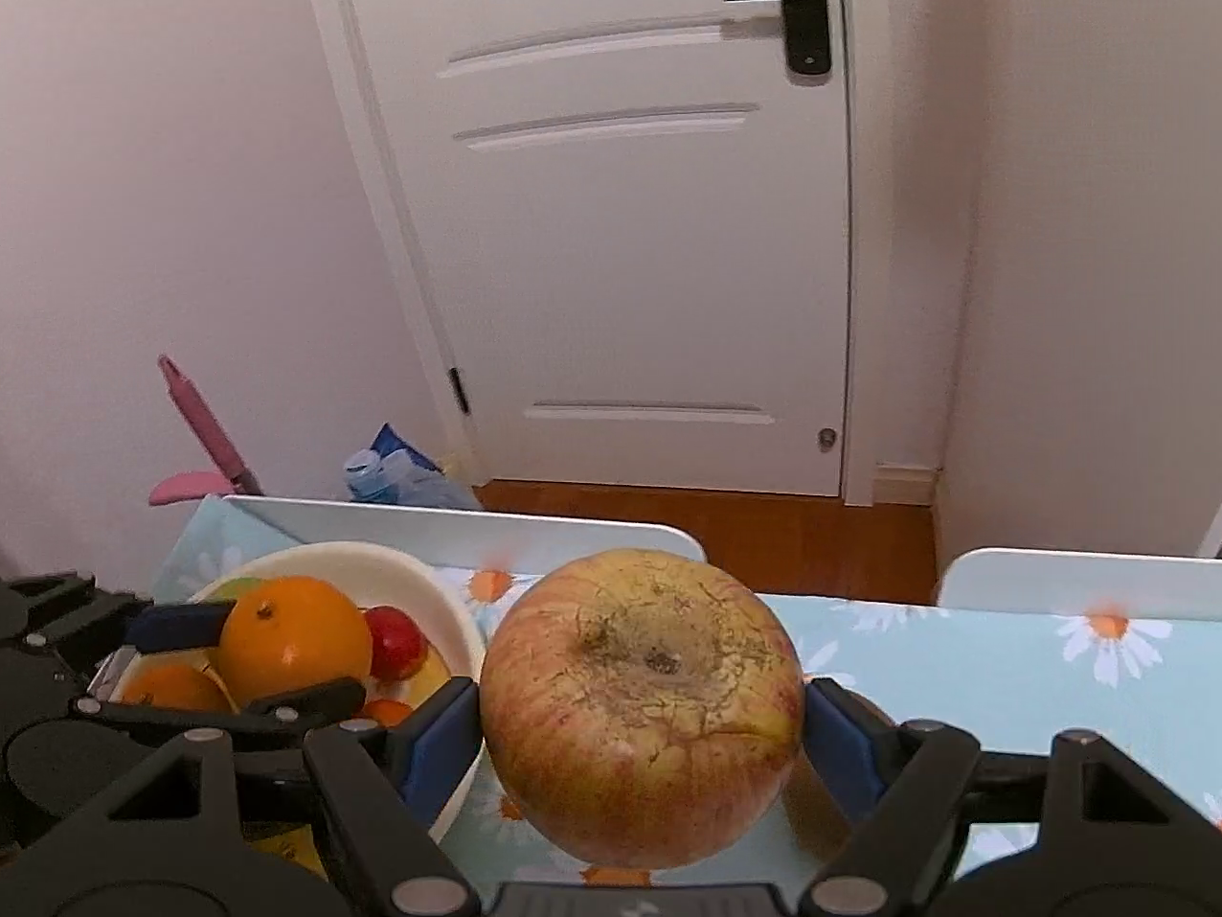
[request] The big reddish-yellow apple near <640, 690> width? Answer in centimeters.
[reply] 5.7
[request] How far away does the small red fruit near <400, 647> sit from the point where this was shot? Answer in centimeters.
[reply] 28.4
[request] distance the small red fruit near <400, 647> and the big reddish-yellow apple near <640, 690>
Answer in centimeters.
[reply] 19.7
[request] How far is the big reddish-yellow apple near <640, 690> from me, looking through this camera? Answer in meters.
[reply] 0.116
